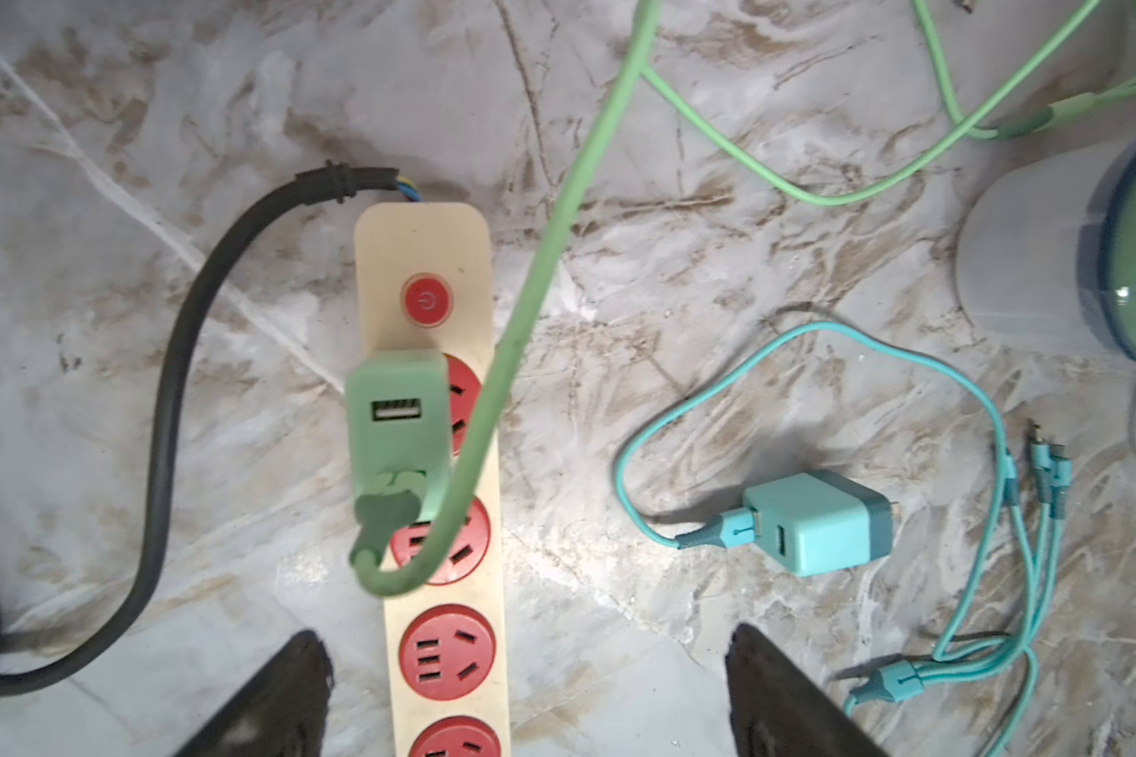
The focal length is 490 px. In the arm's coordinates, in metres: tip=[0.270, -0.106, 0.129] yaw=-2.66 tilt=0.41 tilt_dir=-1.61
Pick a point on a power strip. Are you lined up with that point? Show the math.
Power strip: pixel (420, 246)
Spot straight below the gripper: (474, 485)
Gap right in the picture: about -0.018 m
Gap up in the picture: about 0.082 m
Picture right, in the arm's axes = (cos(yaw), sin(yaw)) = (cos(-2.66), sin(-2.66)) = (-0.886, -0.463)
Picture up, in the arm's axes = (-sin(yaw), cos(yaw)) = (0.463, -0.886)
Move = gap right * picture right + gap up * picture up = -0.018 * (-0.886, -0.463) + 0.082 * (0.463, -0.886) = (0.054, -0.064) m
Goal = tip + move = (0.270, -0.106) + (0.054, -0.064) = (0.324, -0.170) m
Distance to move = sqrt(0.054^2 + (-0.064)^2) = 0.084 m
Lined up (within 0.02 m)? 0.084 >= 0.02, so no
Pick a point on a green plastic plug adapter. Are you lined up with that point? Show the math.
Green plastic plug adapter: pixel (822, 518)
Spot straight below the gripper: (474, 485)
Gap right in the picture: about 0.142 m
Gap up in the picture: about -0.019 m
Picture right, in the arm's axes = (cos(yaw), sin(yaw)) = (cos(-2.66), sin(-2.66)) = (-0.886, -0.463)
Picture up, in the arm's axes = (-sin(yaw), cos(yaw)) = (0.463, -0.886)
Move = gap right * picture right + gap up * picture up = 0.142 * (-0.886, -0.463) + (-0.019) * (0.463, -0.886) = (-0.135, -0.049) m
Goal = tip + move = (0.270, -0.106) + (-0.135, -0.049) = (0.135, -0.155) m
Distance to move = sqrt((-0.135)^2 + (-0.049)^2) = 0.144 m
Lined up (within 0.02 m)? 0.144 >= 0.02, so no
